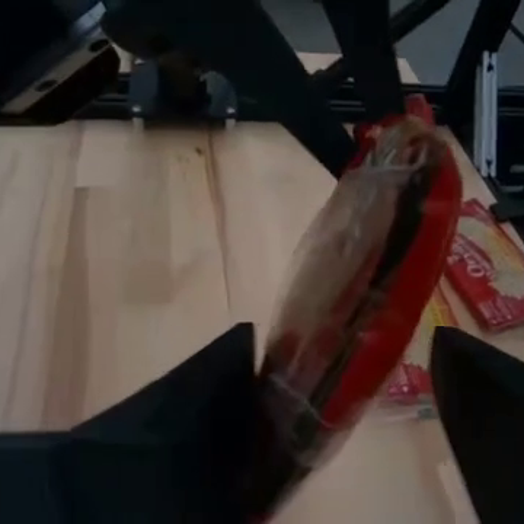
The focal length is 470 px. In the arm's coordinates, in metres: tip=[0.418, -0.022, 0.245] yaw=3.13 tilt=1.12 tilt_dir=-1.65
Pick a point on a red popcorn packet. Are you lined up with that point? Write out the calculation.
Red popcorn packet: at (510, 296)
Where the gripper would land if lowered vertically: (351, 348)
Error right in the image ≈ 0.219 m
Error up in the image ≈ 0.236 m
Image right, in the arm's axes = (cos(yaw), sin(yaw)) = (cos(3.13), sin(3.13)) = (-1.000, 0.012)
Image up, in the arm's axes = (-sin(yaw), cos(yaw)) = (-0.012, -1.000)
Move = error right × image right + error up × image up = 0.219 × (-1.000, 0.012) + 0.236 × (-0.012, -1.000) = (-0.222, -0.233) m
New position = tip + move = (0.418, -0.022) + (-0.222, -0.233) = (0.196, -0.255) m
Distance to move = √((-0.222)² + (-0.233)²) = 0.322 m
Lined up (within 0.02 m)? 0.322 ≥ 0.02, so no
